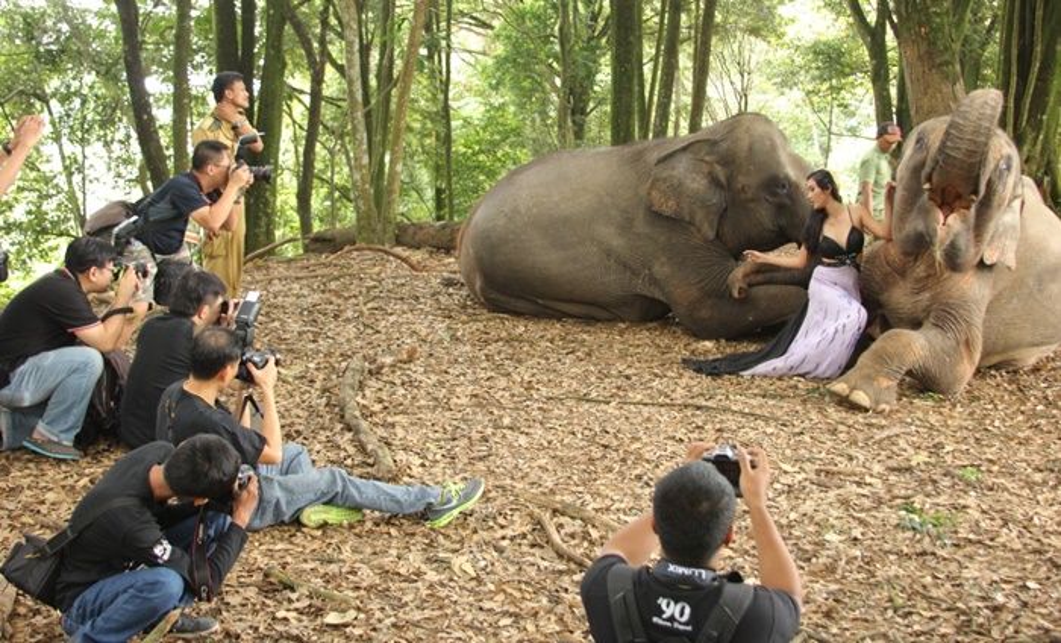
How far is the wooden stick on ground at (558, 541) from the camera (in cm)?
528.1
